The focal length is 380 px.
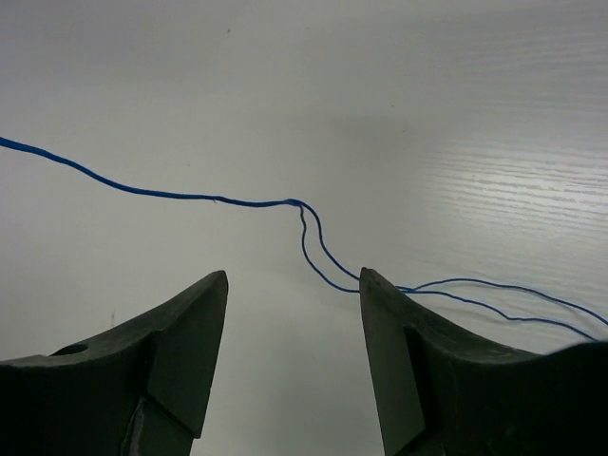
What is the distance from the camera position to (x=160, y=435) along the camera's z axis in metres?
0.083

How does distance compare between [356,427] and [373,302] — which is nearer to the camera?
[373,302]

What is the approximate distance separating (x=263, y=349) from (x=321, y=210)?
0.098 metres

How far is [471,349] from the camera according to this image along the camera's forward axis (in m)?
0.072

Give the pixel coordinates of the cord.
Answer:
(190, 197)

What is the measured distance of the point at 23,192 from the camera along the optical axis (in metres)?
0.353

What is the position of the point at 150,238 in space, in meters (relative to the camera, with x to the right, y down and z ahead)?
(-0.120, 0.006, 0.290)

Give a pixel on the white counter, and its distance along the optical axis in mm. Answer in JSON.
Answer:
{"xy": [456, 104], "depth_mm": 219}

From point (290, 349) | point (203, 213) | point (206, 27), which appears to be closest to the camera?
point (290, 349)

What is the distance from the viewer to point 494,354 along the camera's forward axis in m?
0.066

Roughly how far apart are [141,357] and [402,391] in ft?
0.191

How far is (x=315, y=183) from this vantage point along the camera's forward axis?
0.245 m

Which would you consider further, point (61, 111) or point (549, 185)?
point (61, 111)

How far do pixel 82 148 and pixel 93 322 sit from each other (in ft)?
0.501

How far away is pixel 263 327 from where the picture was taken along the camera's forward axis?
0.807ft

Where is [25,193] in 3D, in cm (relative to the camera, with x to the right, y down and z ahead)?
(-26.6, -3.6, 35.2)

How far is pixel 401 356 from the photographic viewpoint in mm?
87

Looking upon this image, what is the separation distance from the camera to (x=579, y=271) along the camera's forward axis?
0.187m

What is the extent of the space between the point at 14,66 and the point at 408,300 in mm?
469
